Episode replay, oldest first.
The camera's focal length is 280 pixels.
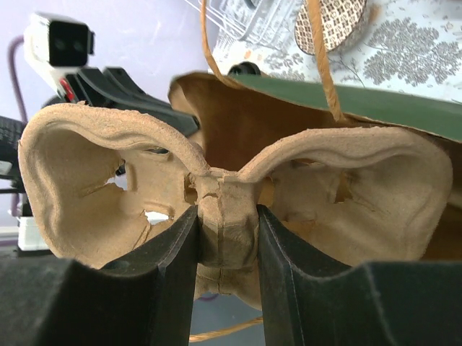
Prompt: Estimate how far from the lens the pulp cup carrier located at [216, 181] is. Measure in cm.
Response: Around 12.1 cm.

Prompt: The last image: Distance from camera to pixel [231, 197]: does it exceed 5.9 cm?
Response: Yes.

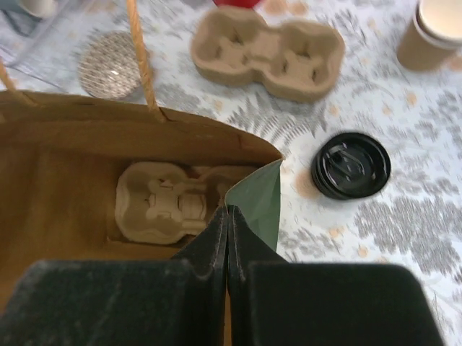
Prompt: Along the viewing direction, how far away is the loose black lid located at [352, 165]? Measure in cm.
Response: Around 36.6 cm.

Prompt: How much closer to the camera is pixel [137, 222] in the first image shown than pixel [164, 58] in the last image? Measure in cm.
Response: 32.5 cm.

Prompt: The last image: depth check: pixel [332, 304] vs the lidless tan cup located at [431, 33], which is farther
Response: The lidless tan cup located at [431, 33].

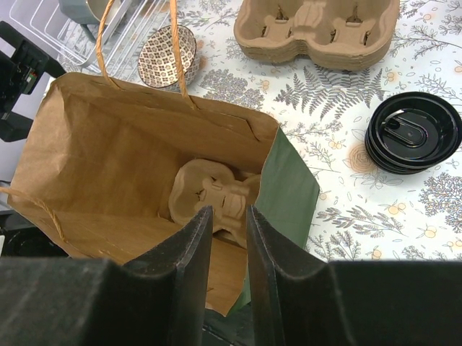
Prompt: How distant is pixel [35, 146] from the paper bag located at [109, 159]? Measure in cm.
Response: Around 7.9 cm.

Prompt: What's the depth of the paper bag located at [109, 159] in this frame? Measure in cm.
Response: Around 31.7 cm.

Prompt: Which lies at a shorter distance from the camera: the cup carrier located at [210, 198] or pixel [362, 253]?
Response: Pixel [362, 253].

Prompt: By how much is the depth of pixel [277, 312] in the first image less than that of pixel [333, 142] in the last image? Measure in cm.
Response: 32.1 cm.

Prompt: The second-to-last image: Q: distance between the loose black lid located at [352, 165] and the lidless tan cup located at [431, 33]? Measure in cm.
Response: Around 18.4 cm.

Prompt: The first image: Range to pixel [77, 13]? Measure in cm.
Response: Around 59.4 cm.

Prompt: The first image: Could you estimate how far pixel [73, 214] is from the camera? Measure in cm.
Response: Around 15.4 cm.

